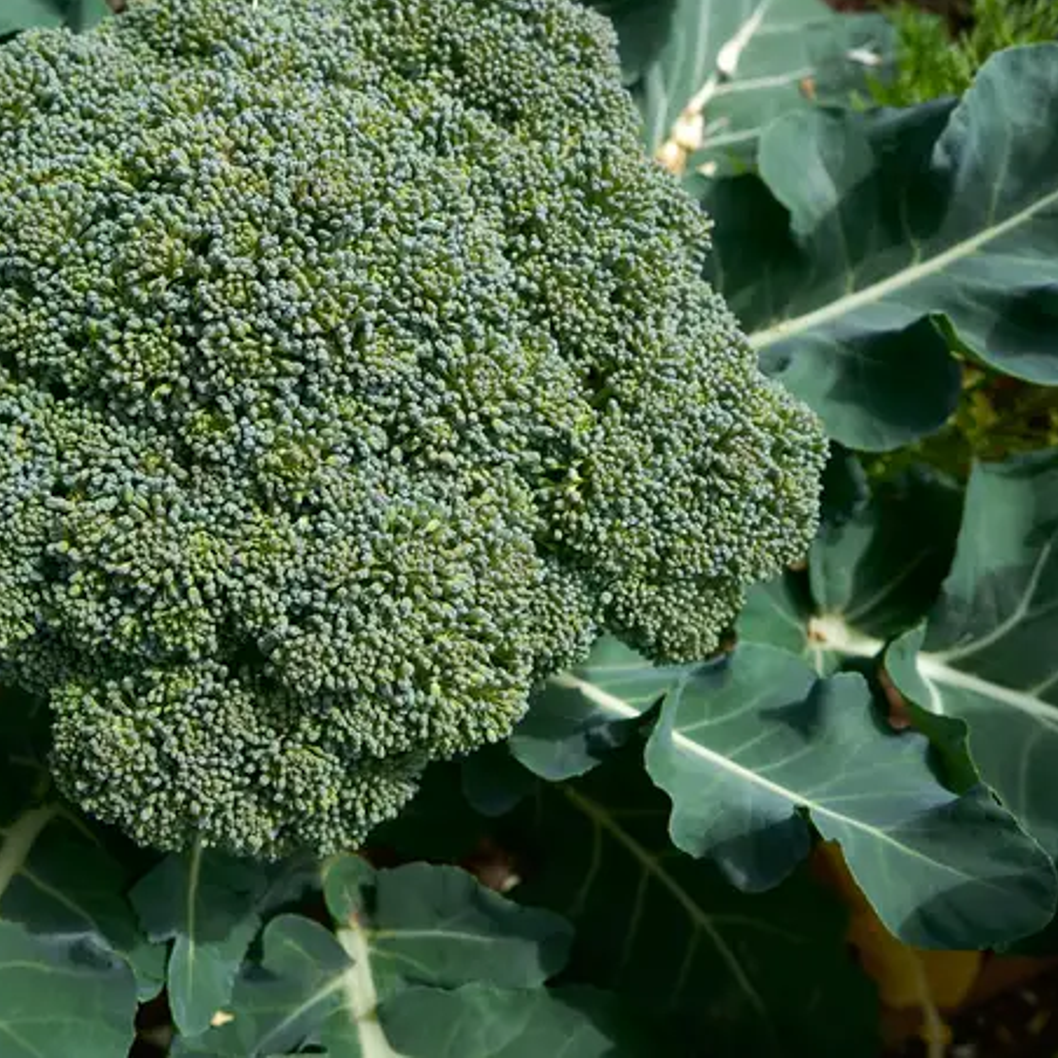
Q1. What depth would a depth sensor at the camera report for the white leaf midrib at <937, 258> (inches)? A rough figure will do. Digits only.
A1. 13

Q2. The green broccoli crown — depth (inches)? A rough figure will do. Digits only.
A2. 11

